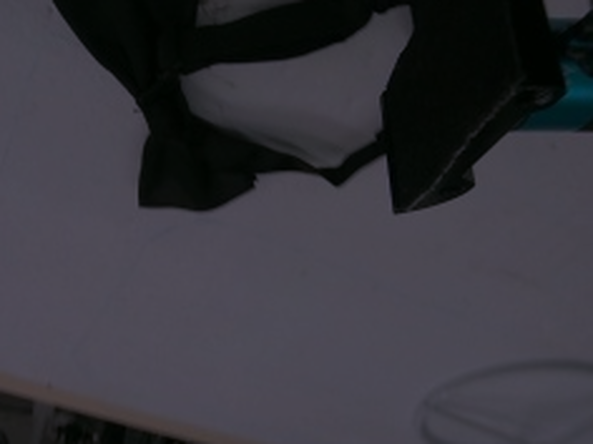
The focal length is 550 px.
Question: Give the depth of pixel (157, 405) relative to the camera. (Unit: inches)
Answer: 14.8

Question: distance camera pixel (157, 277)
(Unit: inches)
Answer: 10.7

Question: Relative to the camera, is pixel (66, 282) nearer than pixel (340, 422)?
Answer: yes

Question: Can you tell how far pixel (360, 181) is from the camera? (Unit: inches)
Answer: 9.1

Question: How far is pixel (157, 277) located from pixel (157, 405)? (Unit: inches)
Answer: 5.8

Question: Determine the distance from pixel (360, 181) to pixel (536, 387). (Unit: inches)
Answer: 8.7

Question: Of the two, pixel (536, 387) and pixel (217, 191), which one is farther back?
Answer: pixel (536, 387)

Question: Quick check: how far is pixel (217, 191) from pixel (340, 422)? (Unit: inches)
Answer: 10.0

